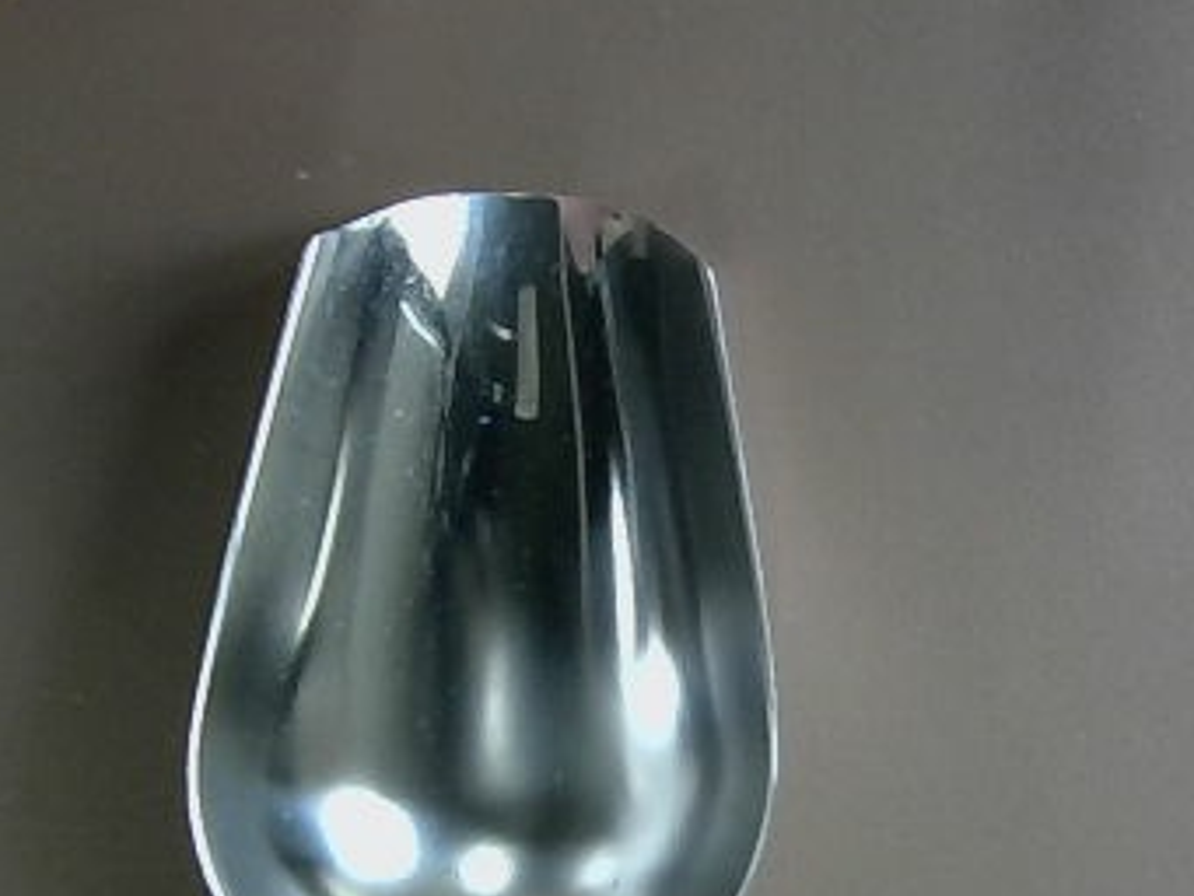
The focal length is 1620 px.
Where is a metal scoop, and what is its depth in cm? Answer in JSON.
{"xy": [477, 757], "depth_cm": 28.8}
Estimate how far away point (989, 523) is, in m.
0.302
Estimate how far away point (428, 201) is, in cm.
28.5
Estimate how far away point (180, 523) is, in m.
0.304
